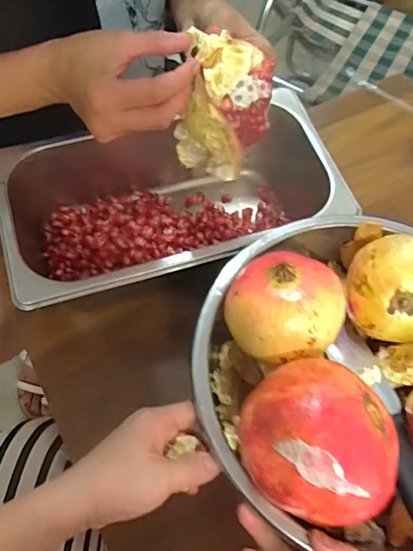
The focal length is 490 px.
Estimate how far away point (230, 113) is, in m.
0.35
